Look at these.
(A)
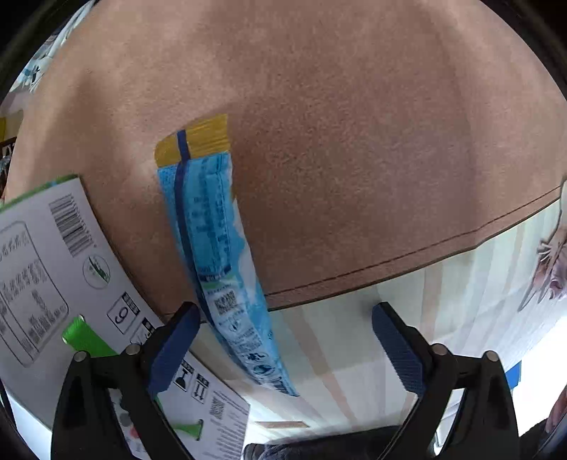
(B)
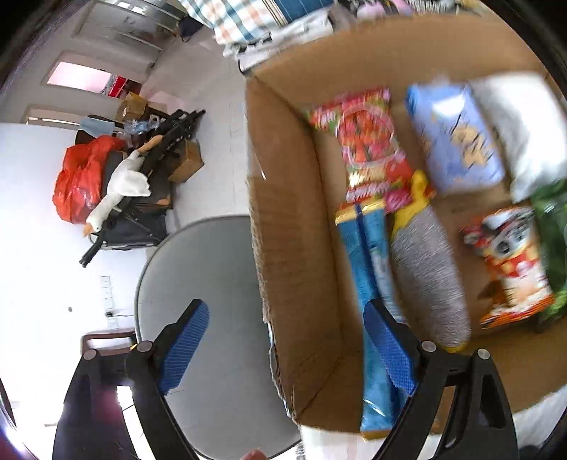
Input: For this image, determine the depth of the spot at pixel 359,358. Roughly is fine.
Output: 0.16 metres.
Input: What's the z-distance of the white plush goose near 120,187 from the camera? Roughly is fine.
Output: 0.93 metres.
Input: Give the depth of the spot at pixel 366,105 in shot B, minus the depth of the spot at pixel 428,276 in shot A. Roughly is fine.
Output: 0.05 metres.
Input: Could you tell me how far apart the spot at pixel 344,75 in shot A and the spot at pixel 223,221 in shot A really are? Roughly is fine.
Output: 0.07 metres.
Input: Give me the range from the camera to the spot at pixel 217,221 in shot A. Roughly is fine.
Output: 0.08 metres.
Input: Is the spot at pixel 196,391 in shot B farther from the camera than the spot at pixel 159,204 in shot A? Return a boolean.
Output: True
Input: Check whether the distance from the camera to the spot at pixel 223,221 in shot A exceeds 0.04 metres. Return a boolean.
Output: True
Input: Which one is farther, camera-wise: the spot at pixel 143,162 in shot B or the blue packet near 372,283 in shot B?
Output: The spot at pixel 143,162 in shot B.
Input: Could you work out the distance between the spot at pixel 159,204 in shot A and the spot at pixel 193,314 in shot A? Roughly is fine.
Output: 0.06 metres.
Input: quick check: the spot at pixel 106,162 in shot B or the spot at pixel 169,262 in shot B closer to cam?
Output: The spot at pixel 169,262 in shot B.
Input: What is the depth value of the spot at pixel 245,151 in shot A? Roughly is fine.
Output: 0.07 metres.
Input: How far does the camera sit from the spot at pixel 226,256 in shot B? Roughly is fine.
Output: 0.26 metres.
